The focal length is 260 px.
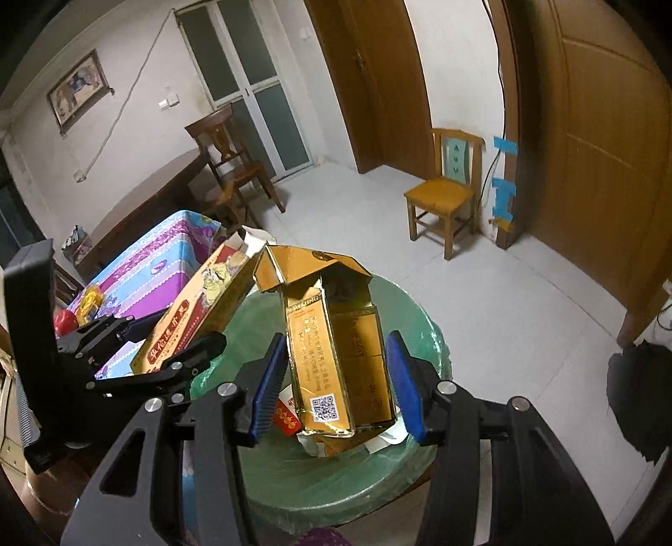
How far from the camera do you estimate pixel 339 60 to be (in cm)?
130.4

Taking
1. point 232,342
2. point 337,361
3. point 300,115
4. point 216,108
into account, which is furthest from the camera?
point 300,115

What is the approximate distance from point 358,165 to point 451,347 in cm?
156.4

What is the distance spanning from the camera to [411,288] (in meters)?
1.07

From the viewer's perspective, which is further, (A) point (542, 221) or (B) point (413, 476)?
(A) point (542, 221)

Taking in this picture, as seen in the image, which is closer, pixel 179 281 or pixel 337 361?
pixel 337 361

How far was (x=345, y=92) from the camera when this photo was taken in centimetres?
147.5

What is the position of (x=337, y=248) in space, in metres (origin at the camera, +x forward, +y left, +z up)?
(1.391, 0.007, 0.164)

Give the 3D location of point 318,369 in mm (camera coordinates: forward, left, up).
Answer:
(108, 9, -40)

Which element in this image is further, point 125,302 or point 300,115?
point 300,115

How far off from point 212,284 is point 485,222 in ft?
4.09

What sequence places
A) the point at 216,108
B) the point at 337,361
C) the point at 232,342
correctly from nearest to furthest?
the point at 337,361
the point at 232,342
the point at 216,108

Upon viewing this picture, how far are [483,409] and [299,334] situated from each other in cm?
8.5

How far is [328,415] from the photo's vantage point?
9.8 centimetres

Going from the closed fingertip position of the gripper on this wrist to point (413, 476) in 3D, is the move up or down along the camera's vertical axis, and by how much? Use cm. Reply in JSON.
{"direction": "down", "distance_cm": 11.7}

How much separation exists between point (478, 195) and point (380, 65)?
104.5 cm

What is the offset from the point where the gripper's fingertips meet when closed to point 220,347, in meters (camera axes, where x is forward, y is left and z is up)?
(0.030, 0.082, -0.010)

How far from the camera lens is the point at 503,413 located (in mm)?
65

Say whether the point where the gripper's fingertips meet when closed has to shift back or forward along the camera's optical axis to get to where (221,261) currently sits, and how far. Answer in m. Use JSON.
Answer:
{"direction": "forward", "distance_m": 0.056}

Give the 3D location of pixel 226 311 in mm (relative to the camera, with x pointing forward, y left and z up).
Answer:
(174, 81, -24)

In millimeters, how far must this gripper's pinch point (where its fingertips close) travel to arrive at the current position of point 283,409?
200

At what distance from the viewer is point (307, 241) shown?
150.5 cm

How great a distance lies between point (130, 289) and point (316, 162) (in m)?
2.28

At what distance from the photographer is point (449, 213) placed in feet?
3.11

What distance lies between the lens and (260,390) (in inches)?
3.21

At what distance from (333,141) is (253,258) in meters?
2.19

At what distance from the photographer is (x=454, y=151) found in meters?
0.98
